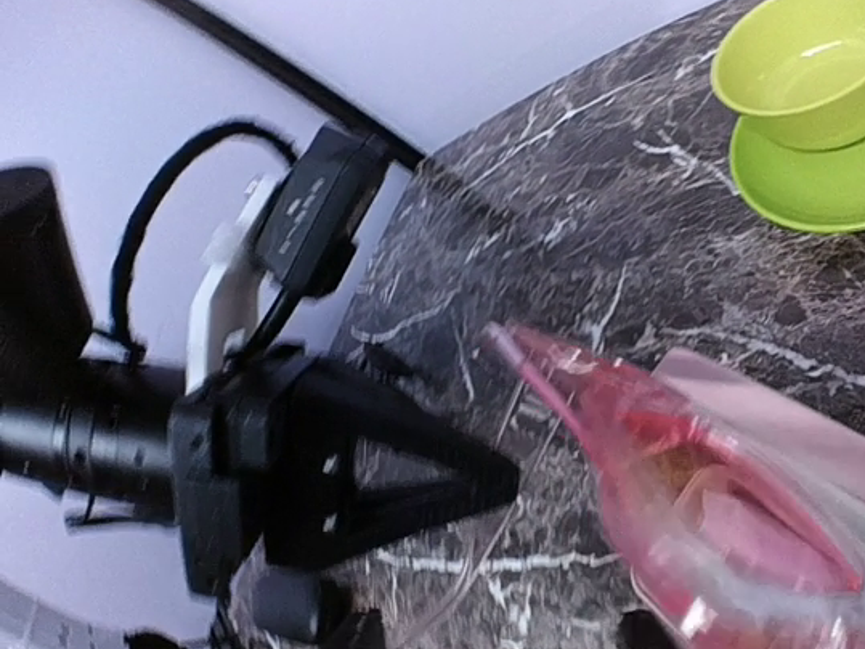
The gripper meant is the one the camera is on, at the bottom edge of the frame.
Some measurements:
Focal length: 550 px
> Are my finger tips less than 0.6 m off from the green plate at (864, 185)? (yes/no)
yes
